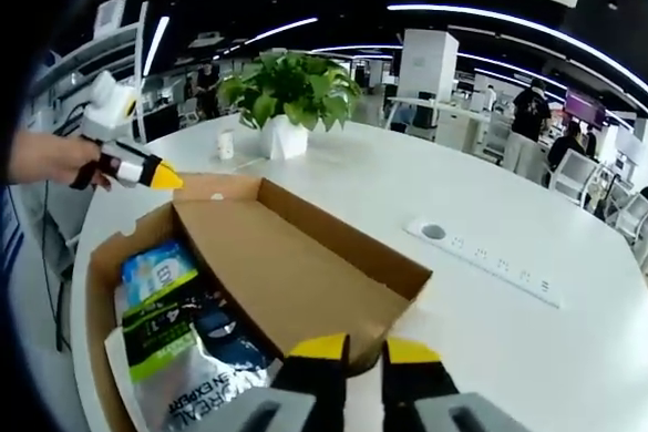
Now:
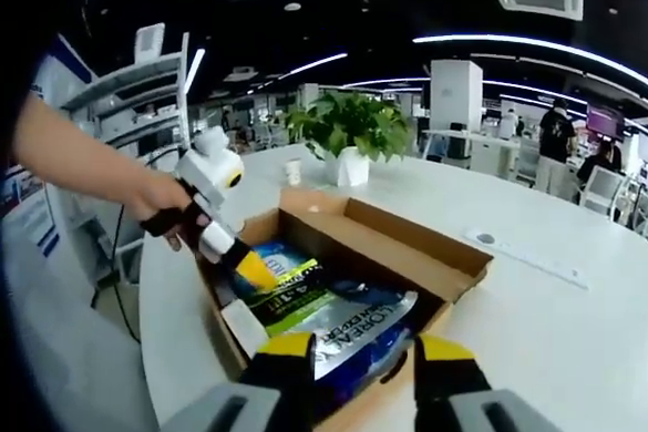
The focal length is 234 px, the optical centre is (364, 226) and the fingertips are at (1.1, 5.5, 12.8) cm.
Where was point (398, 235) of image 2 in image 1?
[315, 232]
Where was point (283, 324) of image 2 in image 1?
[144, 366]
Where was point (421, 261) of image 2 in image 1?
[339, 273]
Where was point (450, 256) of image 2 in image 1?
[378, 267]
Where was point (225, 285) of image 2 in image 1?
[122, 296]
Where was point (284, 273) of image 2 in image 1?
[170, 285]
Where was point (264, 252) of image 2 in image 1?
[159, 255]
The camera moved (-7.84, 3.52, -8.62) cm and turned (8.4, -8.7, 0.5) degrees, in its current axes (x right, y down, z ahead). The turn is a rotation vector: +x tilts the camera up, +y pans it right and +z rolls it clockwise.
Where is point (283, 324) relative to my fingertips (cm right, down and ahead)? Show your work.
Match in image 1: (144, 366)
Lens distortion: too large to triangulate
Depth by eye ≈ 18.1 cm
Right of the camera ≈ -7.0 cm
Down from the camera ≈ 8.4 cm
Offset = (right, down, depth) - fingertips = (-7.0, 8.4, 18.1) - (1.1, 5.5, 12.8) = (-8.1, 2.9, 5.3) cm
Between the fingers? no
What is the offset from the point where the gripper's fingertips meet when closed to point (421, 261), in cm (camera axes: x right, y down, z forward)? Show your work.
Match in image 1: (339, 273)
Lens distortion: small
Without the rotation = (339, 273) rotated by (-8.4, 8.7, -0.5) degrees = (375, 310)
Parallax in y = 310 - 261 = 49 px
Pixels from centre = 310 - 226 = 84 px
Depth = (focal length · move down - pixels from centre · move ahead) / parallax = (234 · 3.52 - 84 · (-8.62)) / 49 = (823.68 - (-724.08)) / 49 = 1547.76 / 49 = 31.6 cm
Right of the camera ≈ 7.9 cm
Down from the camera ≈ 4.9 cm
Offset = (right, down, depth) - fingertips = (7.9, 4.9, 31.6) - (1.1, 5.5, 12.8) = (6.8, -0.6, 18.8) cm
Between the fingers? no
